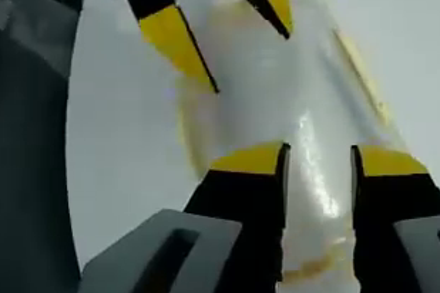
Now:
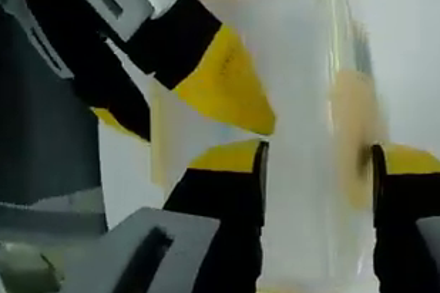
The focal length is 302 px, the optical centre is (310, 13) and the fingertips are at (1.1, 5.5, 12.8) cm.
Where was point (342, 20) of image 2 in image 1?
[328, 34]
